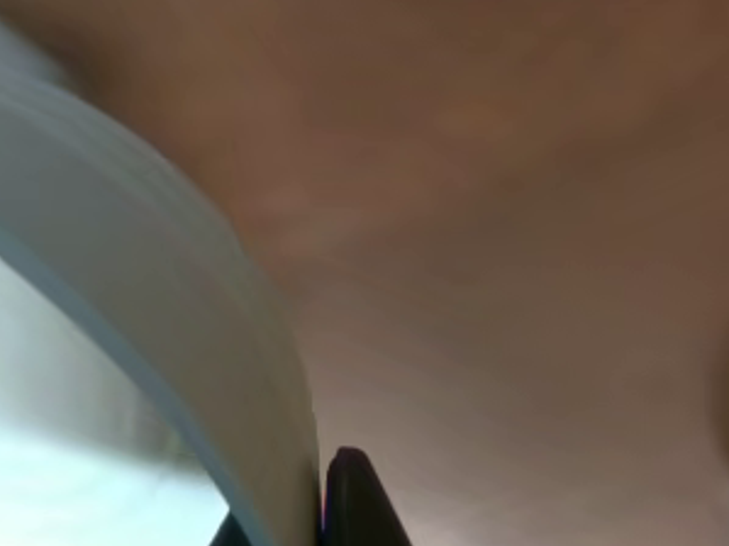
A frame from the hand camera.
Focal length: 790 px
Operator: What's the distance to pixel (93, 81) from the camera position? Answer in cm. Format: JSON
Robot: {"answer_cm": 41.2}
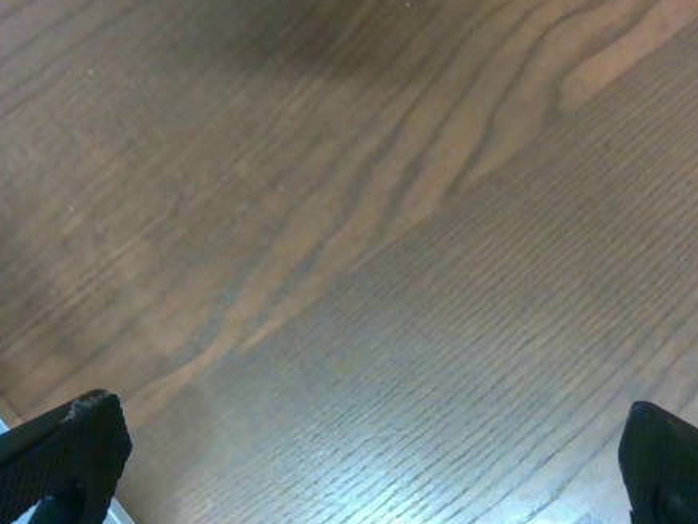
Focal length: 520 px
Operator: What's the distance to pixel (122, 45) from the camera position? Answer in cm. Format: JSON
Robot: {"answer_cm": 29.8}
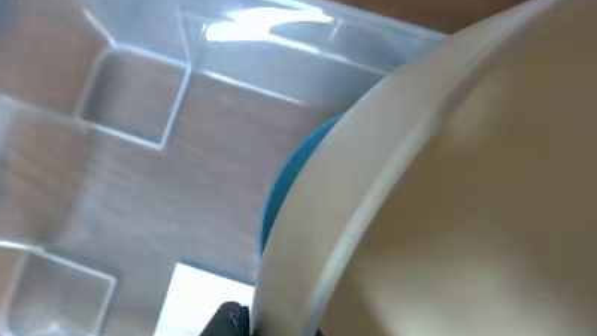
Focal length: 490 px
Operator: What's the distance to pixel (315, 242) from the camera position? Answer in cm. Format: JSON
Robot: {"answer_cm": 7.5}
